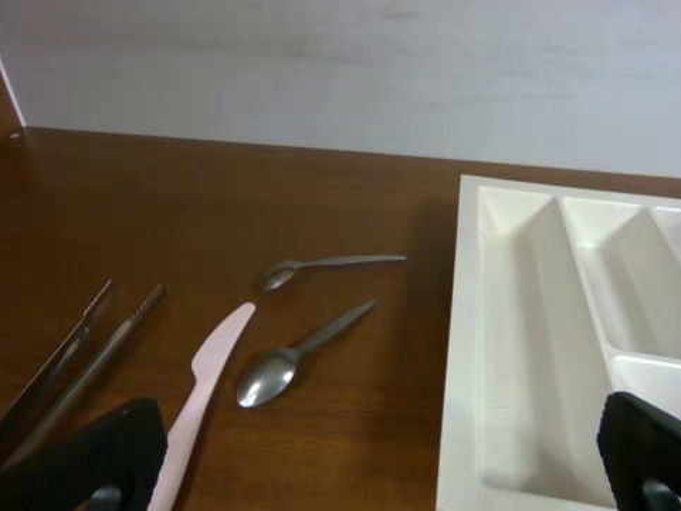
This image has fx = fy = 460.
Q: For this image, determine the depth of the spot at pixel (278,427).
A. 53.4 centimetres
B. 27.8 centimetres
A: B
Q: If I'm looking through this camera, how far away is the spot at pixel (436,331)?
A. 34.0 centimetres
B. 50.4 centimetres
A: A
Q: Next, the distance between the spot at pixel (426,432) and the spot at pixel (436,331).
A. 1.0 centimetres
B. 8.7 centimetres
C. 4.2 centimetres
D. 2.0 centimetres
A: B
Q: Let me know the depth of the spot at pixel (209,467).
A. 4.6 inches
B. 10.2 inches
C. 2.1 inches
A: B
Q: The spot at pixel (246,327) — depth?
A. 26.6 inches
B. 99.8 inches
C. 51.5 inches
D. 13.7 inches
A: D
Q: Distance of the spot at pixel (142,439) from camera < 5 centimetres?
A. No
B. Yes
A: A
